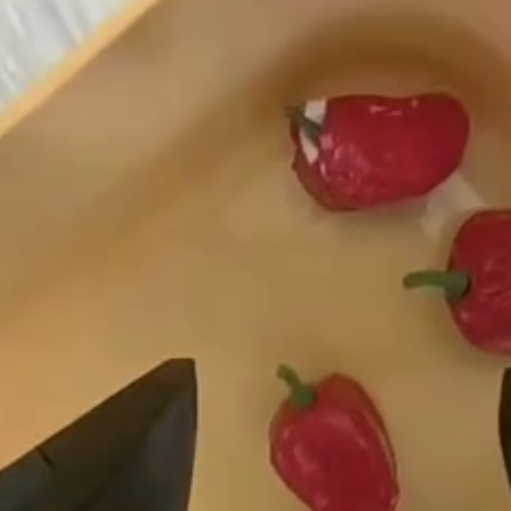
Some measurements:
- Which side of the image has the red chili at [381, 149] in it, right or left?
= right
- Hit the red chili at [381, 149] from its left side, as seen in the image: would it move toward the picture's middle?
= no
